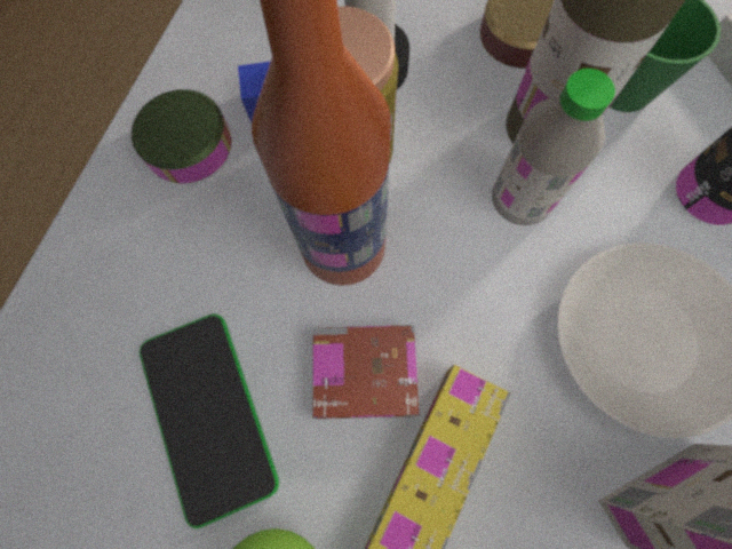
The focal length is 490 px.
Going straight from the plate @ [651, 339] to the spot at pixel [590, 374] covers seven centimetres.
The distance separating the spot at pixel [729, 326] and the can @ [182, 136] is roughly forty-nine centimetres.
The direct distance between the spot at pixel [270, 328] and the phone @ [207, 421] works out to nine centimetres.
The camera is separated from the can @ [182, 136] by forty-four centimetres.
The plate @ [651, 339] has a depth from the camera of forty-one centimetres.
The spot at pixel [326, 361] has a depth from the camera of thirty-nine centimetres.
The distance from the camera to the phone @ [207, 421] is thirty-nine centimetres.
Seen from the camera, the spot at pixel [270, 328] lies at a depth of forty-two centimetres.
